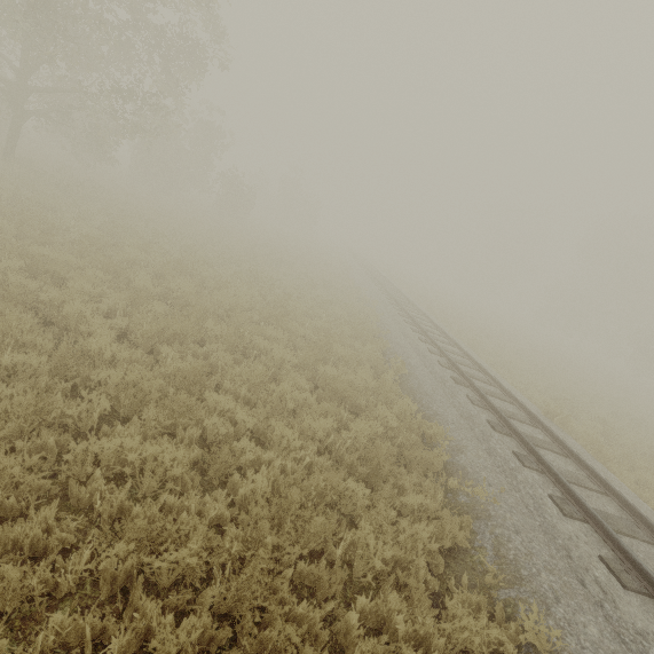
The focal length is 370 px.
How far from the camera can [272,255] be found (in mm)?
20966

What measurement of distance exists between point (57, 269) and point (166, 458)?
5968mm

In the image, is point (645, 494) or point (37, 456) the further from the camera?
point (645, 494)

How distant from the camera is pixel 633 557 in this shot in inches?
204

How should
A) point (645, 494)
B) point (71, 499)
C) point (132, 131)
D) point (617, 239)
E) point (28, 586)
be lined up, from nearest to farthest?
point (28, 586) → point (71, 499) → point (645, 494) → point (132, 131) → point (617, 239)

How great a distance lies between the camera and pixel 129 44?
15725 mm

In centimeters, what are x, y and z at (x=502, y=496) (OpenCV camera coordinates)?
(293, 284, 607)

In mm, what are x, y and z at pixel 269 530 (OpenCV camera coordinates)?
(-598, 2132, 3794)

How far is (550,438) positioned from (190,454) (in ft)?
28.7

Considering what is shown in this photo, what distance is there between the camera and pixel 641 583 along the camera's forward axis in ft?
16.2

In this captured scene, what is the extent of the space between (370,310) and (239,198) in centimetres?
1882

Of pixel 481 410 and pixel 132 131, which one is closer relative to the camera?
pixel 481 410

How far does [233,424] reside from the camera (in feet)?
19.1

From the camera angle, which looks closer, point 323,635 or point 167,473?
point 323,635

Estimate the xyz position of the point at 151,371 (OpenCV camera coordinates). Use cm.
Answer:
(-280, 72, 586)

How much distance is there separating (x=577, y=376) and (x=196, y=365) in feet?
89.4

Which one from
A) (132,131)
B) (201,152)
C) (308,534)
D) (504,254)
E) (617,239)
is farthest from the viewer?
(504,254)

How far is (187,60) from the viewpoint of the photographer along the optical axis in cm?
1784

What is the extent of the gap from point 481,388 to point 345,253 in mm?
33650
